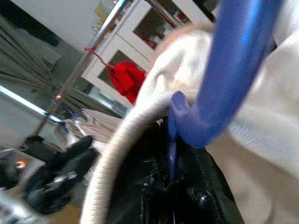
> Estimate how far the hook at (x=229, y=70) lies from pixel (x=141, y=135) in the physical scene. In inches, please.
1.4 inches.
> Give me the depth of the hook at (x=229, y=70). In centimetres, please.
5.3 centimetres.
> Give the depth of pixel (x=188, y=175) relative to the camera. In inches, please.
2.4 inches.
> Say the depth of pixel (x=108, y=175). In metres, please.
0.062 metres.
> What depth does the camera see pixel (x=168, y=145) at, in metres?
0.069 metres.
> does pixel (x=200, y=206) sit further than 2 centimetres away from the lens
Yep.
